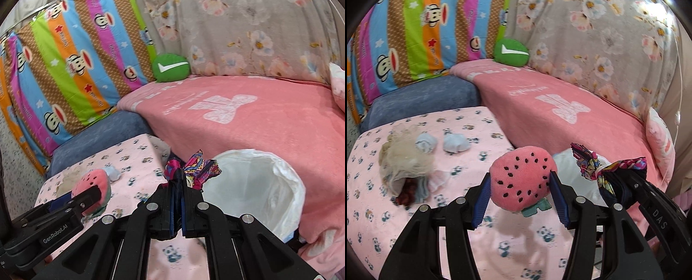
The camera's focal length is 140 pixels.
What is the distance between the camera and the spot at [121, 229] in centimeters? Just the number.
6.5
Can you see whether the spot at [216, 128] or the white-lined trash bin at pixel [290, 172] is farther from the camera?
spot at [216, 128]
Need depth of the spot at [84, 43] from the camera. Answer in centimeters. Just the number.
75.1
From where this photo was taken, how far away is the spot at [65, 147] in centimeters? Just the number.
83.0
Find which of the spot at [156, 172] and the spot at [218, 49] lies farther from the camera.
spot at [218, 49]
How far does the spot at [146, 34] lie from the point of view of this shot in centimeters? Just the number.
108.3
